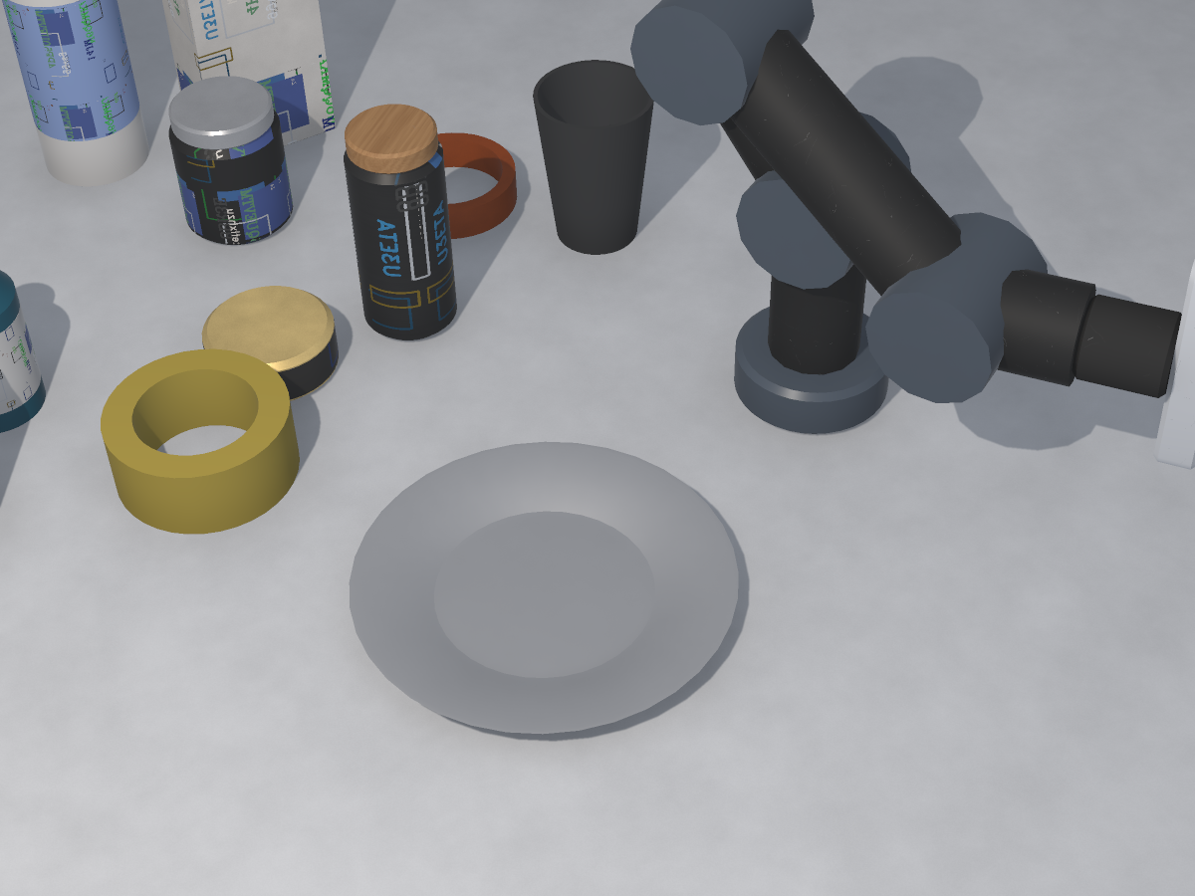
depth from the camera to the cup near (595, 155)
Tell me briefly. Depth: 1.3 m.
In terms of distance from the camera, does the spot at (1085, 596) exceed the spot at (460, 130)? no
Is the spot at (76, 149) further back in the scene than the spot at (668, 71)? yes
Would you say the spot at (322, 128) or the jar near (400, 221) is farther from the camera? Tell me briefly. The spot at (322, 128), by depth.
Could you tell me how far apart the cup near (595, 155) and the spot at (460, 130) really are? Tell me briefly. My estimate is 0.2 m.
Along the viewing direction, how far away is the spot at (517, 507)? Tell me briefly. Somewhere near 1.2 m.
